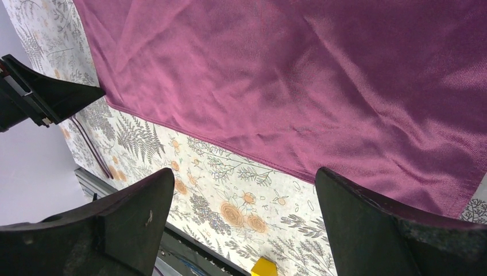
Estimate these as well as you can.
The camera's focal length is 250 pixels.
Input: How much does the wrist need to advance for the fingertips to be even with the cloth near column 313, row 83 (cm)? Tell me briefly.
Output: About 7.9 cm along the axis.
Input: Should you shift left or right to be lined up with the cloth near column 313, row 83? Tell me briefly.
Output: Right for the cloth near column 313, row 83.
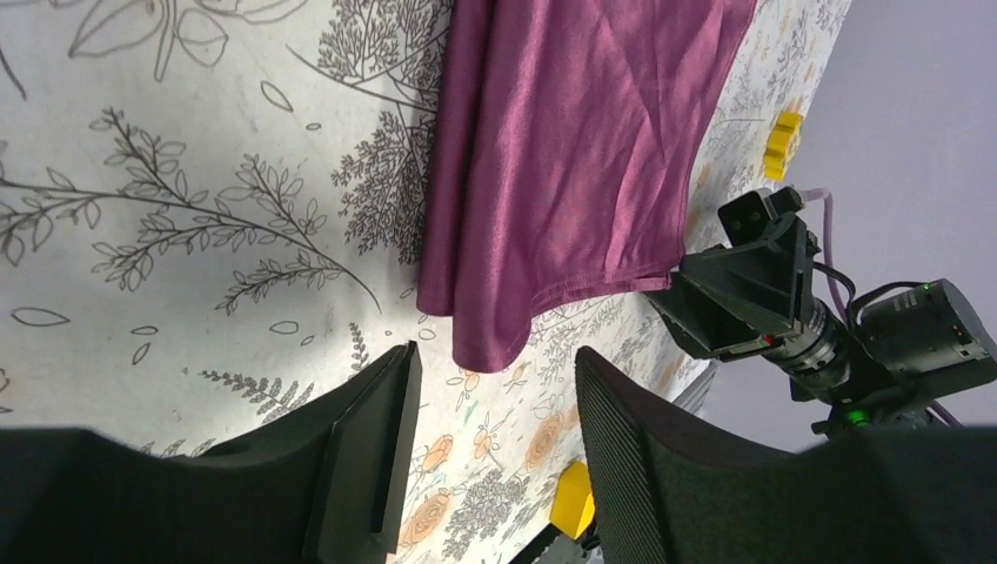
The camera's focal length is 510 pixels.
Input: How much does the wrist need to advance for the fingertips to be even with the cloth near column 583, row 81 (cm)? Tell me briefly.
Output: About 10.7 cm along the axis.
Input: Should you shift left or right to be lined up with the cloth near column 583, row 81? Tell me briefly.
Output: Right for the cloth near column 583, row 81.
